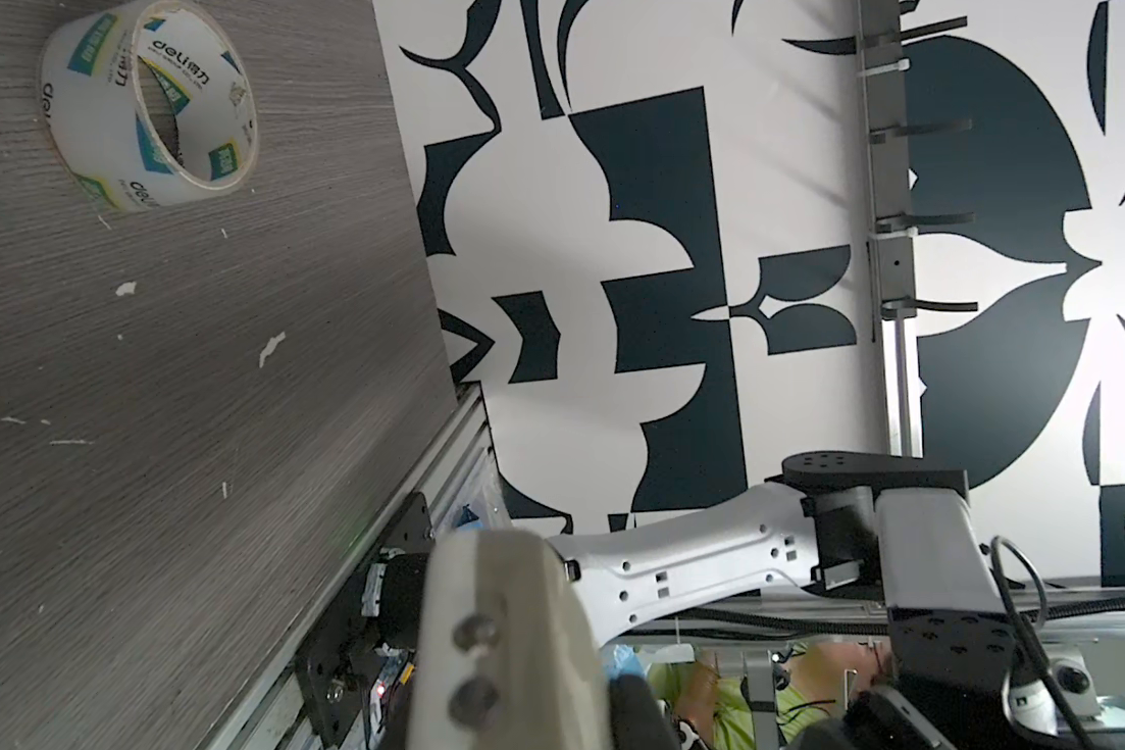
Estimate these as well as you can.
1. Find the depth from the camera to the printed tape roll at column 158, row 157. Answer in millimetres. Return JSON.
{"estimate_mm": 295}
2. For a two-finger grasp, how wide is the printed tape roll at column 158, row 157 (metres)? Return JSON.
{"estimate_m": 0.096}
